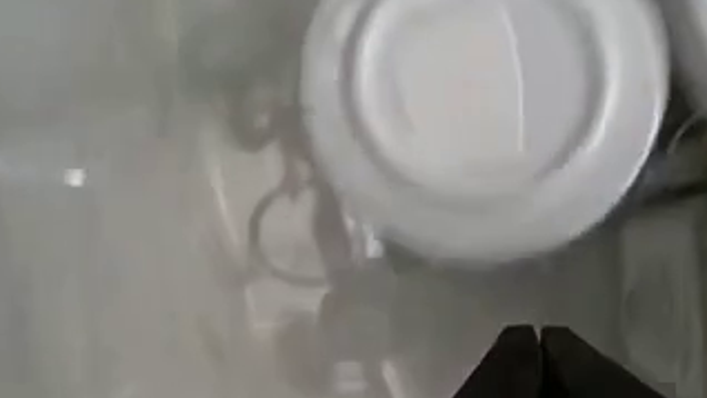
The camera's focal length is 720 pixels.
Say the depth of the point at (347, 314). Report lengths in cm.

20 centimeters.

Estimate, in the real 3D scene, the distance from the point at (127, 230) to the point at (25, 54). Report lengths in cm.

6 centimeters.

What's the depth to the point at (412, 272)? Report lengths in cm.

20 centimeters.

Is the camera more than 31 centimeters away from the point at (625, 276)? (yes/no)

No.

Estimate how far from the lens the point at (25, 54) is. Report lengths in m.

0.22 meters.

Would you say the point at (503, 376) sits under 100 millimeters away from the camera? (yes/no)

Yes.

